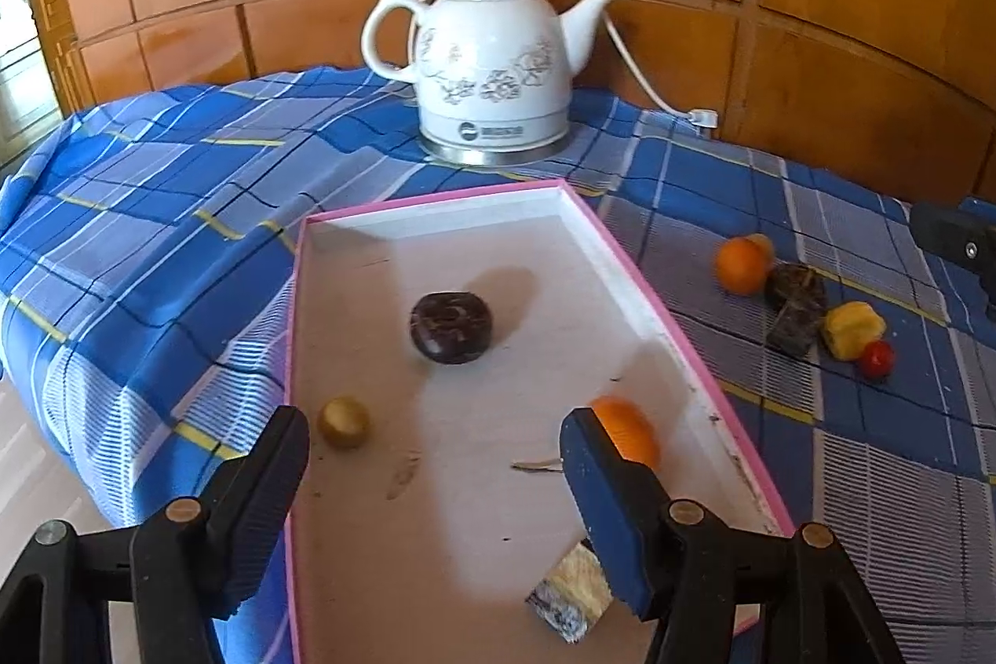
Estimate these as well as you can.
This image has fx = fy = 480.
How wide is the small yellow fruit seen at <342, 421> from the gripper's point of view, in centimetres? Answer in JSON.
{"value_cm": 2.4}
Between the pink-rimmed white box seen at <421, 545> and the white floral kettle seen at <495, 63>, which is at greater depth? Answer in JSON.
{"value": "white floral kettle"}
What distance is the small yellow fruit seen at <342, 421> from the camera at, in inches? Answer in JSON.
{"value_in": 8.0}
